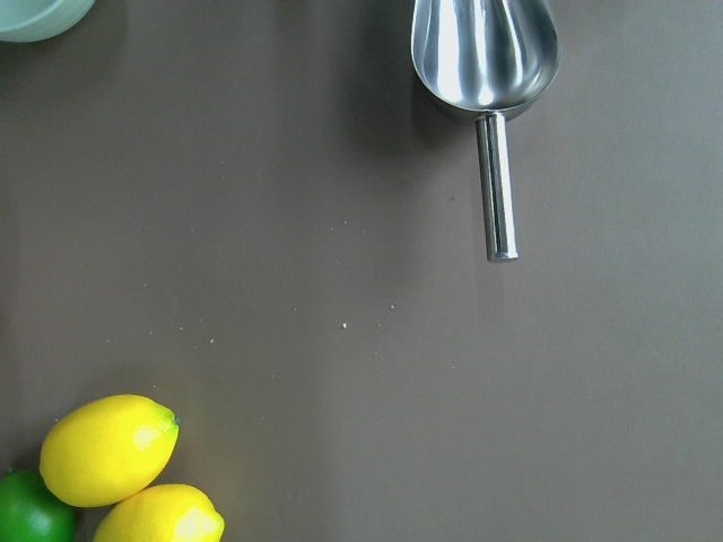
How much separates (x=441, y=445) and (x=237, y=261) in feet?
0.651

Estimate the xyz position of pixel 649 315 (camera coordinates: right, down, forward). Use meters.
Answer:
(0.204, 0.033, 0.372)

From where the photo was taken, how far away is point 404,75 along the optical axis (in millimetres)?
383

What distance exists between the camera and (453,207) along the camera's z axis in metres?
0.379

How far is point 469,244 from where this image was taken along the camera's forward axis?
0.378m

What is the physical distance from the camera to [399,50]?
1.260 feet

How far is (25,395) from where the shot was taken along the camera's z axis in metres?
0.385

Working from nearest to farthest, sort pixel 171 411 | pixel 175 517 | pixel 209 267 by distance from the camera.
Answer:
pixel 175 517 → pixel 171 411 → pixel 209 267

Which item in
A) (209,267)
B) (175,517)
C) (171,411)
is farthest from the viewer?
(209,267)

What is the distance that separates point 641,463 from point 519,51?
11.82 inches

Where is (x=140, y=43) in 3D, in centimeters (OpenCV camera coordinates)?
(-16.7, -16.9, 39.1)

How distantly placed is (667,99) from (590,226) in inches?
4.23

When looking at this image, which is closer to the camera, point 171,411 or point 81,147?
point 171,411

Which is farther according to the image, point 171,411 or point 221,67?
point 221,67

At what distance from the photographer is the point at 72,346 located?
0.385m

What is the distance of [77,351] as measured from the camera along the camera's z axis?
1.263ft

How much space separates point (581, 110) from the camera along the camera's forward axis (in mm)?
378

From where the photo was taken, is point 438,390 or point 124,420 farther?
point 438,390

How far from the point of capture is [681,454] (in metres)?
0.369

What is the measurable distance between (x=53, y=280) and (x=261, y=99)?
0.671 feet

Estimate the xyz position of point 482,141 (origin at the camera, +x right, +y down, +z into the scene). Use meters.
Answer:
(0.077, -0.082, 0.336)

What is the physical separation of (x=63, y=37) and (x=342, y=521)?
1.360 ft

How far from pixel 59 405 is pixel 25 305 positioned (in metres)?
0.079
